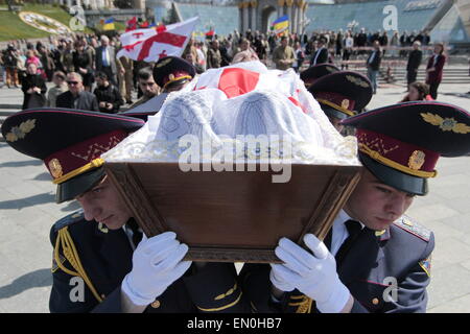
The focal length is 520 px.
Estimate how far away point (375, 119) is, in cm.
128.2
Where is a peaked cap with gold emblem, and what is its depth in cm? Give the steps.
Pixel: (342, 93)
Endpoints: (312, 94), (371, 92)
Size in pixels = √((371 - 312)² + (94 - 92)²) = 59 px
Actual size ≈ 25.8 cm
Distance = focal length · actual size / size in pixels = 520 · 25.8 / 59 = 227.4 cm
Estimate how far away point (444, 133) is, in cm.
124.1
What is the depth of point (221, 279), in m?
1.29
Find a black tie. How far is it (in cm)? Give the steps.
Pixel: (350, 239)
Endpoints: (337, 262), (357, 221)
Size in pixels = √((357 - 337)² + (262 - 221)²) = 46 px
Actual size ≈ 12.5 cm
Distance = focal length · actual size / size in pixels = 520 · 12.5 / 46 = 141.3 cm
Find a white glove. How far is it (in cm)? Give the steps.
Pixel: (310, 273)
Endpoints: (278, 245), (345, 305)
Size in pixels = √((345 - 278)² + (305 - 245)²) = 90 px
Actual size ≈ 20.9 cm
Distance = focal length · actual size / size in pixels = 520 · 20.9 / 90 = 120.8 cm
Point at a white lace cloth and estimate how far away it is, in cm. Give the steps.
Pixel: (238, 122)
Endpoints: (102, 156), (353, 137)
Size in pixels = √((353 - 102)² + (156 - 137)²) = 252 px
Actual size ≈ 51.5 cm
Distance = focal length · actual size / size in pixels = 520 · 51.5 / 252 = 106.3 cm
